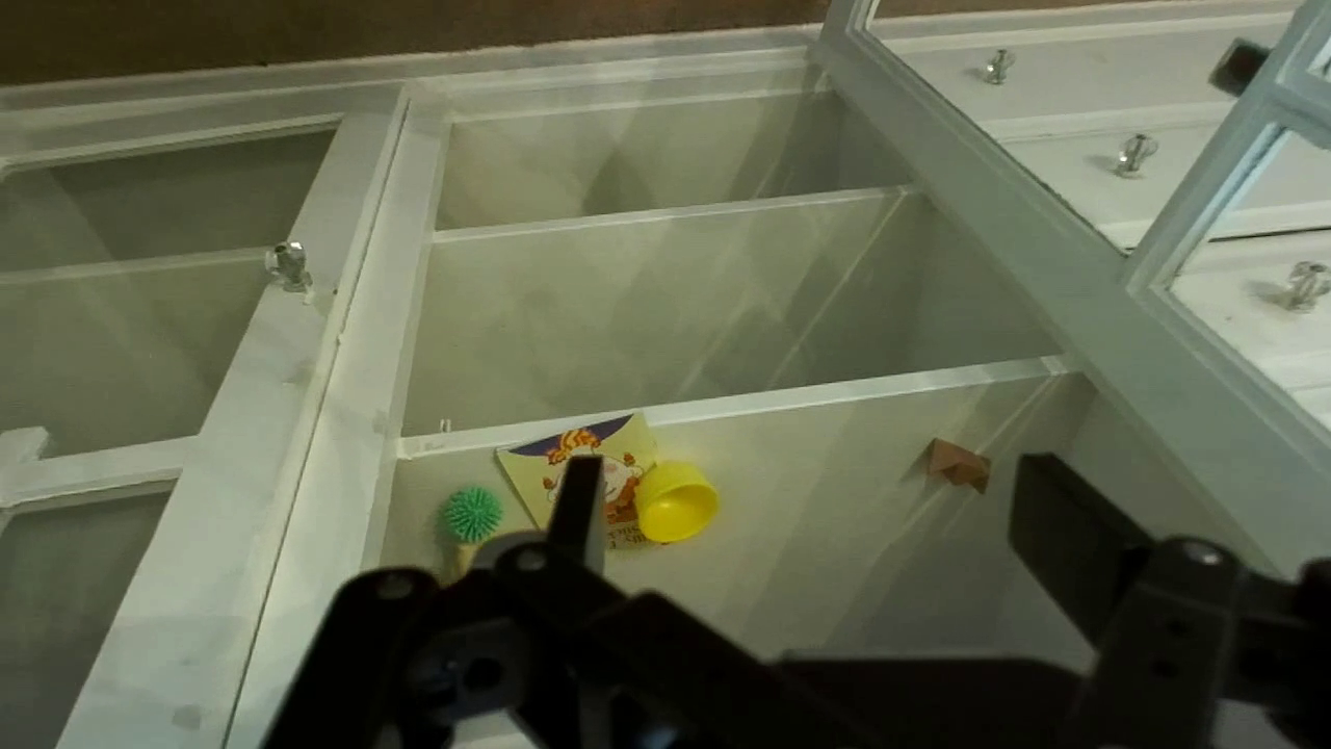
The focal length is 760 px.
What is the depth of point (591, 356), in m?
0.838
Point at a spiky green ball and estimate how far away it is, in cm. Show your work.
Position in the image: (473, 511)
Edges: (442, 505), (498, 523)
Size in pixels = sqrt((498 - 442)**2 + (523 - 505)**2) = 59 px
Real size ~ 4.1 cm
Depth = focal length * real size / size in pixels = 760 * 4.1 / 59 = 52.8 cm
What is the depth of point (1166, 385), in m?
0.445
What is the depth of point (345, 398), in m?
0.512
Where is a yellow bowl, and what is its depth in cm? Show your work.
Position in the image: (677, 500)
Edges: (634, 502), (718, 502)
Size in pixels = 718 - 634 = 84 px
Real size ~ 5.9 cm
Depth = focal length * real size / size in pixels = 760 * 5.9 / 84 = 53.4 cm
